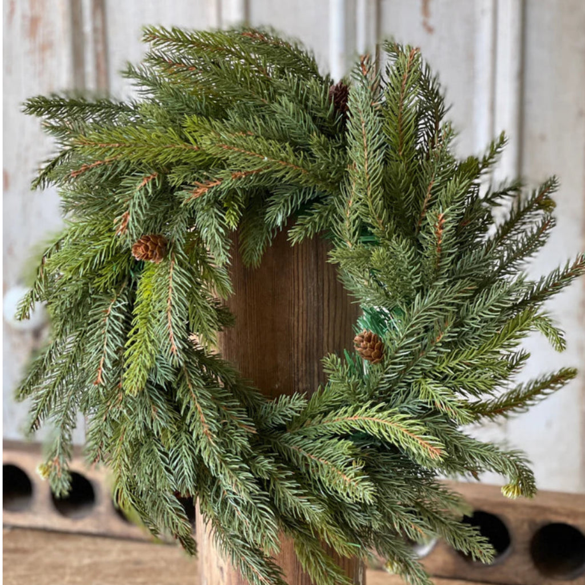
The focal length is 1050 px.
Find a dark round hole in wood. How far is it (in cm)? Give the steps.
Pixel: (490, 533)
Endpoints: (474, 511), (505, 555)
Apparent size = √((505 - 474)² + (555 - 511)²) = 54 px
Physical size ≈ 6.3 cm
Distance = focal length · physical size / apparent size = 1050 · 6.3 / 54 = 122.5 cm
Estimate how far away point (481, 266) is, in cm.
87.5
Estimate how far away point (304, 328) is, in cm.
92.2
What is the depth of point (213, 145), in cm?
83.3
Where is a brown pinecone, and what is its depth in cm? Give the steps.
Pixel: (339, 97)
Endpoints: (337, 81), (344, 119)
Apparent size = √((344 - 337)² + (119 - 81)²) = 39 px
Physical size ≈ 3.3 cm
Distance = focal length · physical size / apparent size = 1050 · 3.3 / 39 = 88.8 cm
